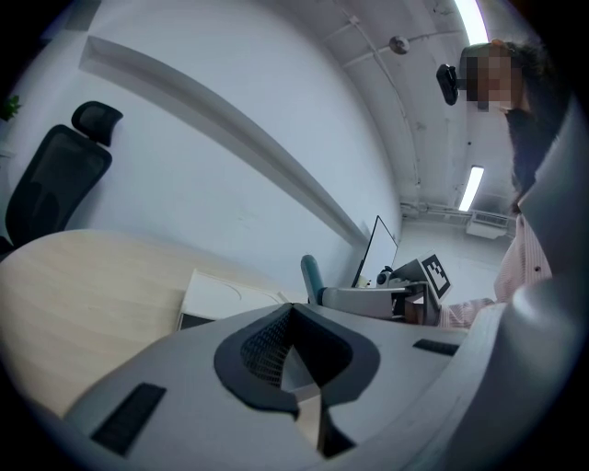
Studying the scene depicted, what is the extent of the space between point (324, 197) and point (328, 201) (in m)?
0.065

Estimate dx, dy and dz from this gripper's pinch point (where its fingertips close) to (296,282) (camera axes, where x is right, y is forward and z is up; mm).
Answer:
(20, 1118, -401)

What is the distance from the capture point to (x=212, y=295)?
0.718 feet

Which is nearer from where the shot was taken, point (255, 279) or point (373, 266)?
point (255, 279)

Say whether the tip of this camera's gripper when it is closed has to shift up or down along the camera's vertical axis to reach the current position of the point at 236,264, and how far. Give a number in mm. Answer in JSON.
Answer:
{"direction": "down", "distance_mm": 149}

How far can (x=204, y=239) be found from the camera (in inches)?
27.91

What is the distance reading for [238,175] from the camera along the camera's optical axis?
775 millimetres

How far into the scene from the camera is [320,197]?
3.938 ft

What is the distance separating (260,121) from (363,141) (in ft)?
4.453

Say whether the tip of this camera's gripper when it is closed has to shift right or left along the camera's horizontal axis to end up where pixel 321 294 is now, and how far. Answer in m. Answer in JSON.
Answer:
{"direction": "right", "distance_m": 0.021}

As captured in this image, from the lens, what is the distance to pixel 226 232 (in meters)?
0.786

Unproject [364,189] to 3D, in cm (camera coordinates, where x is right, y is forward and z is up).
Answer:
(85.0, 151.3, 53.2)

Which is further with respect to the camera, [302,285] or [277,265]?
[302,285]

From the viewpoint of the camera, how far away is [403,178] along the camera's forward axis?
2.295m

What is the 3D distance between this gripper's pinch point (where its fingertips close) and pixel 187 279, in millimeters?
436

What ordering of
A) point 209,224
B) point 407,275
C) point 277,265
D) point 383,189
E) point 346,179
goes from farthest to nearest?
point 383,189 → point 346,179 → point 277,265 → point 209,224 → point 407,275

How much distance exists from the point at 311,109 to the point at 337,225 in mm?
1135

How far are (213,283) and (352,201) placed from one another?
4.566 feet

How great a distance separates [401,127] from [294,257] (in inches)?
96.33

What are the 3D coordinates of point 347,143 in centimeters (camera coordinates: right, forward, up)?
(53.4, 119.1, 90.3)

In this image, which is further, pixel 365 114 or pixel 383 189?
pixel 383 189

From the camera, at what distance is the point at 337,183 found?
44.98 inches

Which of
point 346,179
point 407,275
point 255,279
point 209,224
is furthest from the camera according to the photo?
point 346,179

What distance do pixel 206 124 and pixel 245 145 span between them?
0.265 meters

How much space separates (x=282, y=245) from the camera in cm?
106.7

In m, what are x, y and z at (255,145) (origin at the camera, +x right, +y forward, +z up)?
(-0.247, 0.792, 0.566)

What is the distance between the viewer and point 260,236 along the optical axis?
3.079 feet
